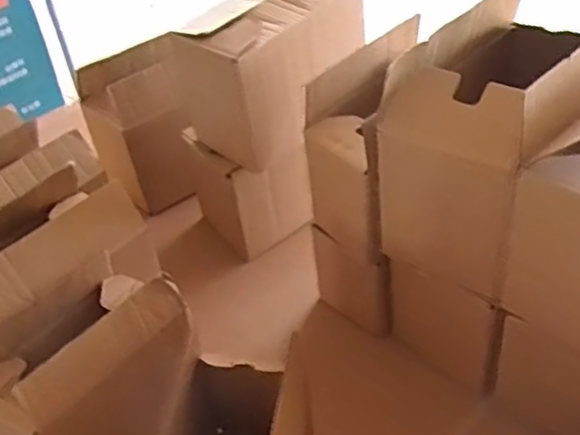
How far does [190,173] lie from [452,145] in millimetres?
523

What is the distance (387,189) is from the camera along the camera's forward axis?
612 mm

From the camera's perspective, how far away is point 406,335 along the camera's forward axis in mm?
759

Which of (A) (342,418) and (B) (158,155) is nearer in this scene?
(A) (342,418)

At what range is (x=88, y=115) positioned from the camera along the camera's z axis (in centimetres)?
102.3

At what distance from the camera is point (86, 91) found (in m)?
0.991

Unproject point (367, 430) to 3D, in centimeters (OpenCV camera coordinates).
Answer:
(8.5, 23.5, 70.5)

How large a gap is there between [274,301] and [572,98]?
0.475 meters

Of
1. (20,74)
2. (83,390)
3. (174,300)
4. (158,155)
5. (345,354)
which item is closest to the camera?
(83,390)

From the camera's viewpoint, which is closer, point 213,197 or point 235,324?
point 235,324

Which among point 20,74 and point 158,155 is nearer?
point 158,155

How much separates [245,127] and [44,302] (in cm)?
30.8

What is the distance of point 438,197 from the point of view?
0.596 m

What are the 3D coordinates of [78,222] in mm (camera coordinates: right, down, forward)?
(-235, 6, 703)

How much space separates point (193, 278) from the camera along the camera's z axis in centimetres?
98.7

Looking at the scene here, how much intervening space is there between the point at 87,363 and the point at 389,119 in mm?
356

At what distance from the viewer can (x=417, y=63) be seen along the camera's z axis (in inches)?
22.47

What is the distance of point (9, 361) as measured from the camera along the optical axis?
24.86 inches

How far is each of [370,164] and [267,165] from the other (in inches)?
9.71

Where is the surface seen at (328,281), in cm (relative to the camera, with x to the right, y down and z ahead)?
(4.8, 8.0, 79.9)

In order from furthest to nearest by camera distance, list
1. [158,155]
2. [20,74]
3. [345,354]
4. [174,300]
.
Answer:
[20,74], [158,155], [345,354], [174,300]

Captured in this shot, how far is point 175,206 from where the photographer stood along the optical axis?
1.027 metres

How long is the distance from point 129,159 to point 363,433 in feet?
1.730
